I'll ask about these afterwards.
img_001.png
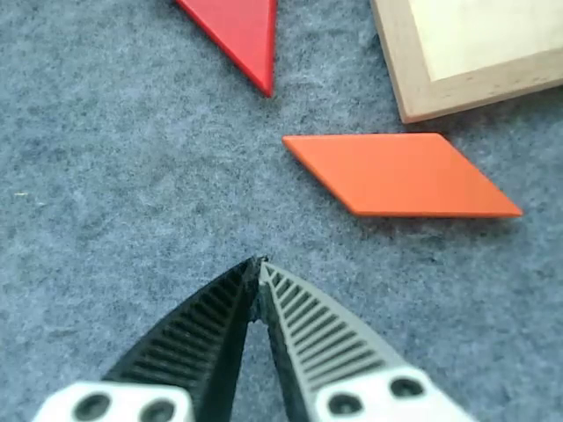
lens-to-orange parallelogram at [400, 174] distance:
12 centimeters.
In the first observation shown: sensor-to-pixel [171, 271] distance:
14 centimeters.
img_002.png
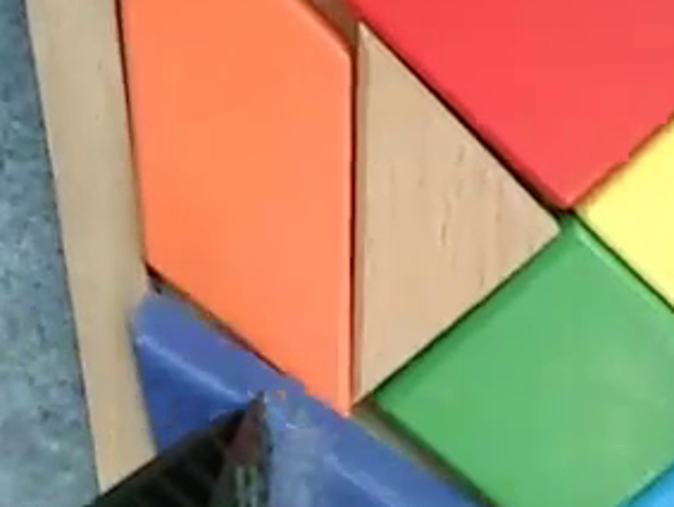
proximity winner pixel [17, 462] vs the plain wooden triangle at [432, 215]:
The plain wooden triangle at [432, 215].
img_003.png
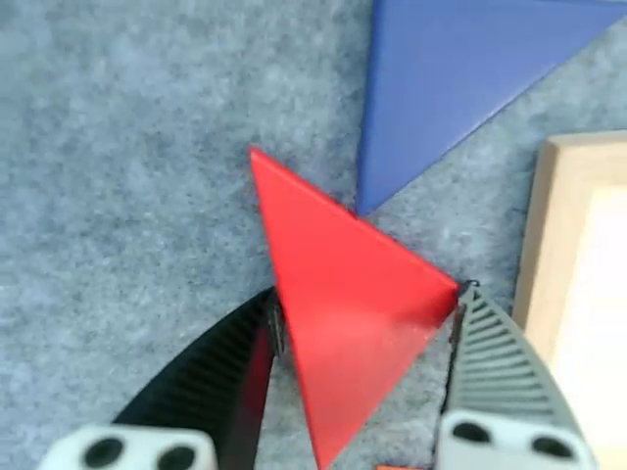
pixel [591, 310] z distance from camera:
12 centimeters.
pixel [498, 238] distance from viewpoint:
11 centimeters.
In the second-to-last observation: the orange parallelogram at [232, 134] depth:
13 centimeters.
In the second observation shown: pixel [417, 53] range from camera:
12 centimeters.
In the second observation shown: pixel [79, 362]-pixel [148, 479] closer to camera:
Pixel [148, 479].
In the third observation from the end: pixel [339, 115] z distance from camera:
13 centimeters.
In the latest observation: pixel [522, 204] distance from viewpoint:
11 centimeters.
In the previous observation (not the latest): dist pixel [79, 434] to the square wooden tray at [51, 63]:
5 centimeters.
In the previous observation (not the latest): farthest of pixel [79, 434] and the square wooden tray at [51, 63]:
Pixel [79, 434].
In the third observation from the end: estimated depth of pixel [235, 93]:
14 centimeters.
